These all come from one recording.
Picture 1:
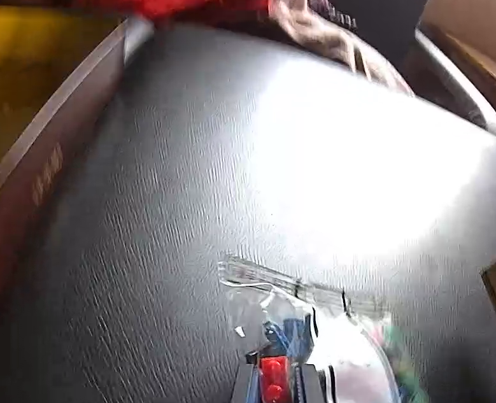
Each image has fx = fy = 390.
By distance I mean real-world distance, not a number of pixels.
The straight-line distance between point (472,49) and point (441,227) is 114.7 cm.
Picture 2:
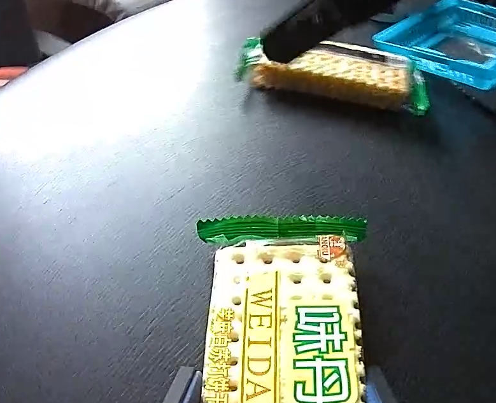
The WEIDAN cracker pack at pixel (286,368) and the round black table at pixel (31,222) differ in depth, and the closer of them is the WEIDAN cracker pack.
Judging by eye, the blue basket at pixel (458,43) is 25.6 cm from the camera.
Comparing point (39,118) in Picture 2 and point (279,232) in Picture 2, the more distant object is point (39,118) in Picture 2.
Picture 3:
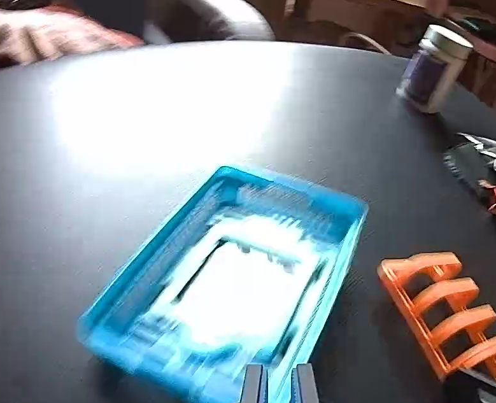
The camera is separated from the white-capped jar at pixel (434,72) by 37.7 cm.
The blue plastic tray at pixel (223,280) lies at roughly 18.7 cm from the camera.
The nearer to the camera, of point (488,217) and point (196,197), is point (196,197).
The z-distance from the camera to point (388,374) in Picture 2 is 12.0 cm.
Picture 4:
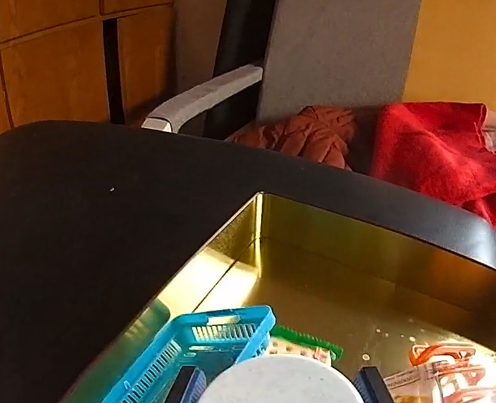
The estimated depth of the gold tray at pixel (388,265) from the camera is 31.2 cm.
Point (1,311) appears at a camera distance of 29.5 cm.
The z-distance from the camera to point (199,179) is 48.4 cm.
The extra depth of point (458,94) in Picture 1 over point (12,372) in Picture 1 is 57.8 cm.
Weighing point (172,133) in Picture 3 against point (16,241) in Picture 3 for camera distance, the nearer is point (16,241) in Picture 3.
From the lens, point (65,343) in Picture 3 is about 15.4 cm away.
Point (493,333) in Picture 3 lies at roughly 20.3 cm from the camera.
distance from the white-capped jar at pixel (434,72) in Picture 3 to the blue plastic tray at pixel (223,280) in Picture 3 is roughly 33.7 cm
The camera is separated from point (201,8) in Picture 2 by 31.5 cm.
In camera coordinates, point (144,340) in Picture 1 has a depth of 15.2 cm.
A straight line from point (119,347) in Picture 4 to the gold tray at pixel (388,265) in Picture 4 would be 22.3 cm long.
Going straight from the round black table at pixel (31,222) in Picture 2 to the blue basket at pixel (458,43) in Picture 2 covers 30.8 cm.
